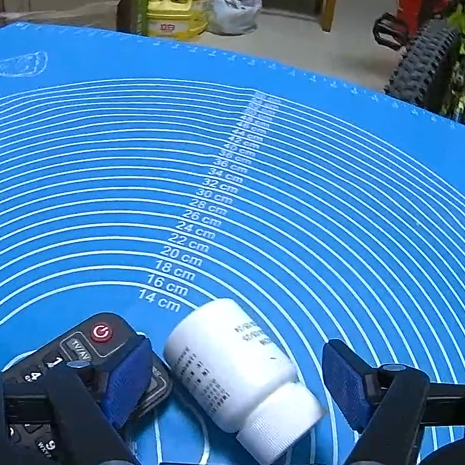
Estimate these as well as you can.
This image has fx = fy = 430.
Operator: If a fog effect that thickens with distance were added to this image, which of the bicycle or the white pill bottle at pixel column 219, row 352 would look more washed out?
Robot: the bicycle
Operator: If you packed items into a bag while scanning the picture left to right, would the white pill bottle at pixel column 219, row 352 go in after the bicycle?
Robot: no
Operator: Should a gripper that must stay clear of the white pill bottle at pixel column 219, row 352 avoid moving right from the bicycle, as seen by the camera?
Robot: no
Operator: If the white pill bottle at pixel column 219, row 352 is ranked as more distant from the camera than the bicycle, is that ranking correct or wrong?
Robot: wrong
